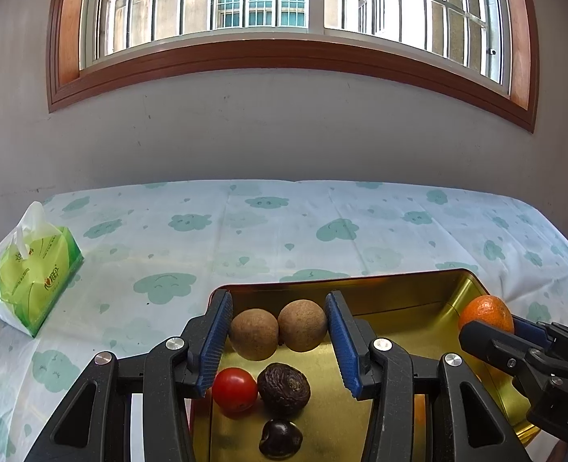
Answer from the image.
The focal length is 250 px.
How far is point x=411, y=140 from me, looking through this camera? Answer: 53.1 cm
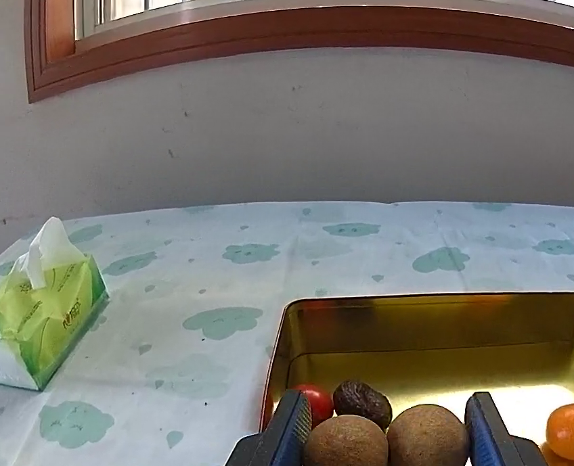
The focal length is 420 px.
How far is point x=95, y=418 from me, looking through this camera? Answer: 25.7 cm
